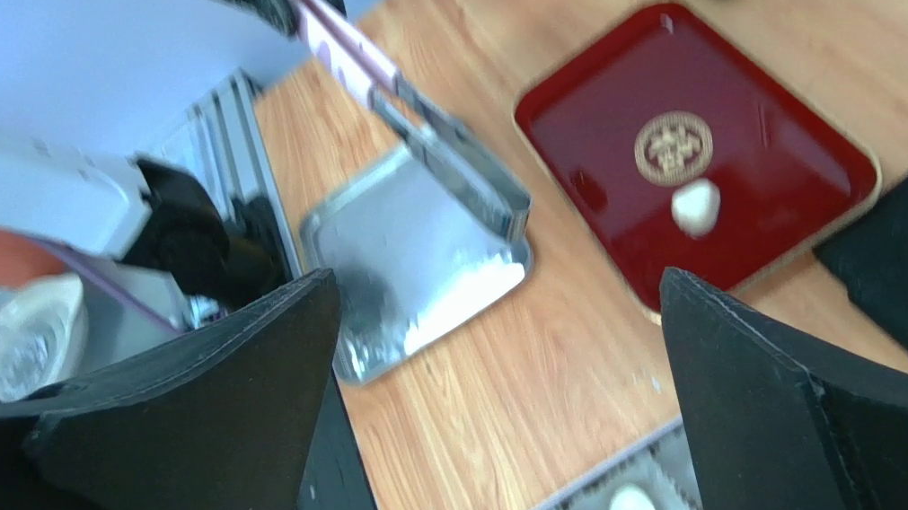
Prompt: Quick one: left or right to back the gripper off from the gold emblem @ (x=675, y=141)?
Response: Left.

Prompt: Toward which side of the picture must the red tray @ (x=796, y=177) be pushed to come into line with the gripper?
Response: Left.

